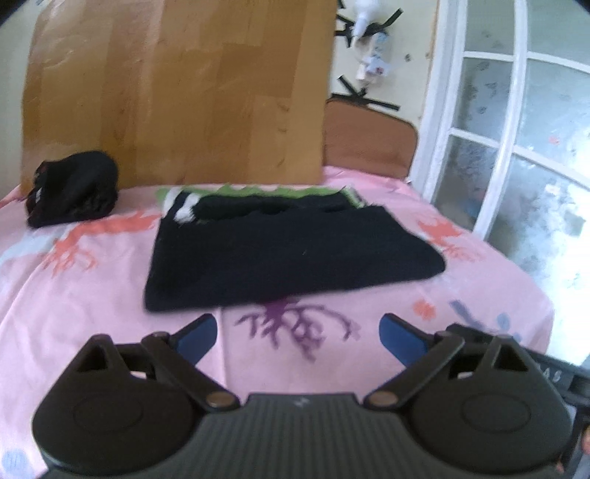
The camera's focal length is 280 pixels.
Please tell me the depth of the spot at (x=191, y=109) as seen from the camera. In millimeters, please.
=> Depth: 489 millimeters.
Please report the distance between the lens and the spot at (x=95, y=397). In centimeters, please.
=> 4.9 centimeters.
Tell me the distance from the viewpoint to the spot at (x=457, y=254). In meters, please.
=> I'd estimate 0.415 meters.
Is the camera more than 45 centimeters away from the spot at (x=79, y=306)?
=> Nope
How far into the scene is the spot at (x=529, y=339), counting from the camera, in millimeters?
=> Close to 250 millimeters.
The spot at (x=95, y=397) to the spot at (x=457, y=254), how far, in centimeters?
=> approx 48.8 centimeters
